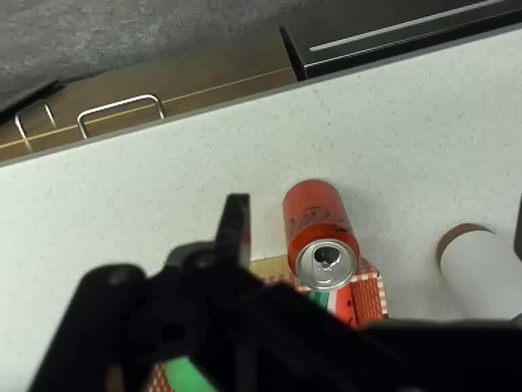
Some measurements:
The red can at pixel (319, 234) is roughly 6 centimeters across.
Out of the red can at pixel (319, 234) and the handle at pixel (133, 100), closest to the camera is the red can.
